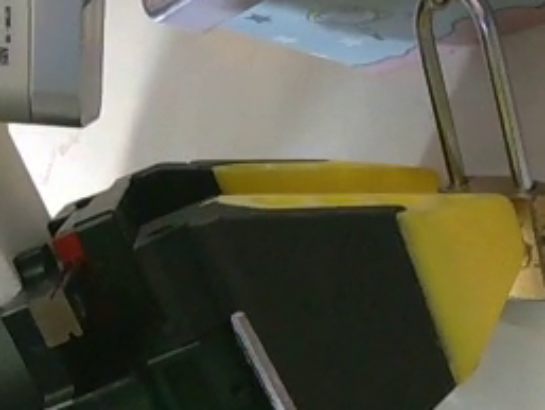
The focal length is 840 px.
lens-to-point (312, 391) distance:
0.147 metres.
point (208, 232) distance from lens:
0.143 metres.
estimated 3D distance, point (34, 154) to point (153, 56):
0.210 metres.
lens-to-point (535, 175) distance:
0.200 metres.
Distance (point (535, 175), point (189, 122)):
0.213 metres.
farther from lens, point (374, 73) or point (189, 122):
Point (189, 122).
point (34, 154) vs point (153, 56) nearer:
Point (153, 56).
